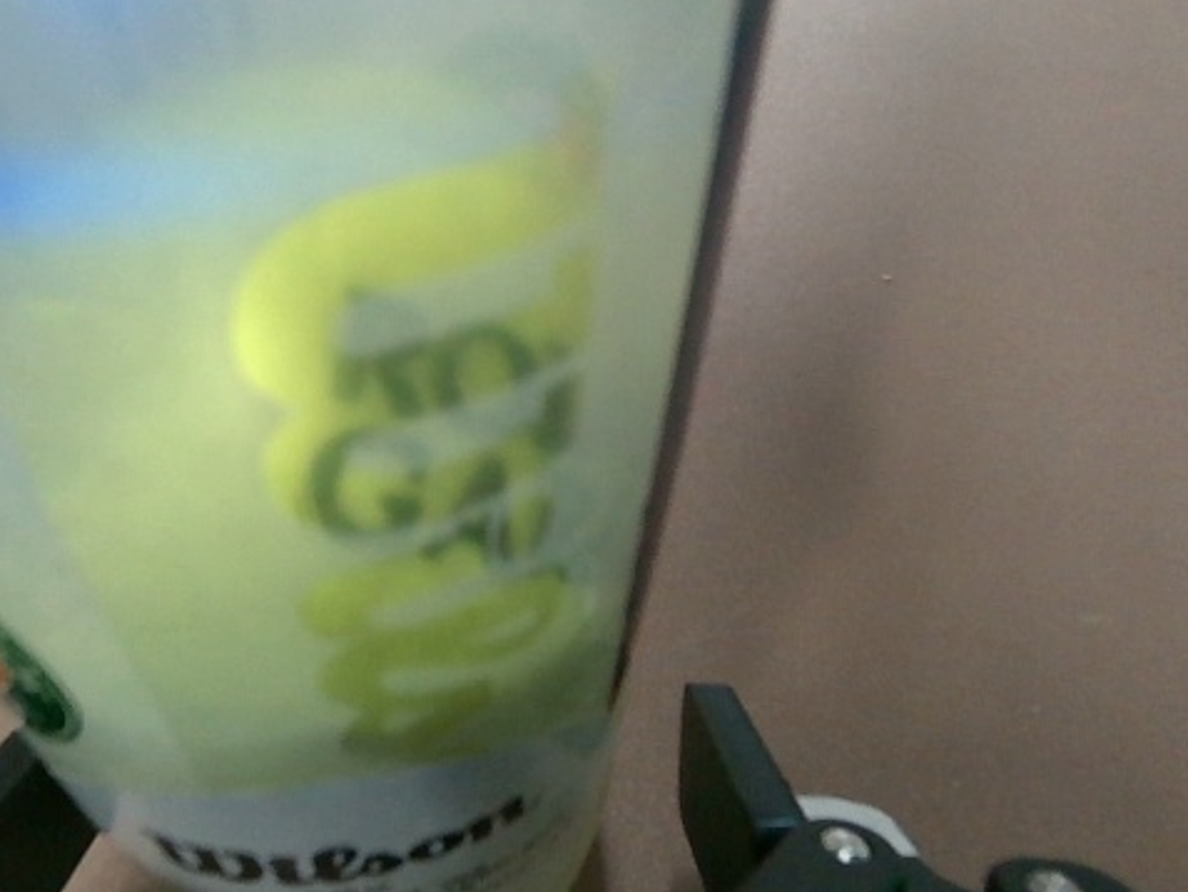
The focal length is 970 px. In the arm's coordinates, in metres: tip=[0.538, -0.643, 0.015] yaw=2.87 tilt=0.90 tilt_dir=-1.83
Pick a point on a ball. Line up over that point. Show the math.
Ball: at (195, 392)
Spot straight below the gripper: (400, 744)
Offset right in the picture ≈ -0.006 m
Offset up in the picture ≈ -0.026 m (as if seen from straight overhead; perspective puts the point's pixel above the landing spot)
Picture right, in the arm's axes = (cos(yaw), sin(yaw)) = (cos(2.87), sin(2.87)) = (-0.963, 0.268)
Picture up, in the arm's axes = (-sin(yaw), cos(yaw)) = (-0.268, -0.963)
Move = offset right × picture right + offset up × picture up = -0.006 × (-0.963, 0.268) + (-0.026) × (-0.268, -0.963) = (0.013, 0.023) m
New position = tip + move = (0.538, -0.643) + (0.013, 0.023) = (0.551, -0.620) m
Distance to move = √(0.013² + 0.023²) = 0.026 m
Lined up before the move (within 0.02 m)? 0.026 ≥ 0.02, so no
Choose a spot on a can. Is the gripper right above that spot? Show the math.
Can: at (277, 345)
Spot straight below the gripper: (400, 744)
Offset right in the picture ≈ -0.001 m
Offset up in the picture ≈ -0.023 m (as if seen from straight overhead; perspective puts the point's pixel above the landing spot)
Picture right, in the arm's axes = (cos(yaw), sin(yaw)) = (cos(2.87), sin(2.87)) = (-0.963, 0.268)
Picture up, in the arm's axes = (-sin(yaw), cos(yaw)) = (-0.268, -0.963)
Move = offset right × picture right + offset up × picture up = -0.001 × (-0.963, 0.268) + (-0.023) × (-0.268, -0.963) = (0.007, 0.022) m
New position = tip + move = (0.538, -0.643) + (0.007, 0.022) = (0.545, -0.621) m
Distance to move = √(0.007² + 0.022²) = 0.023 m
Lined up (within 0.02 m)? 0.023 ≥ 0.02, so no
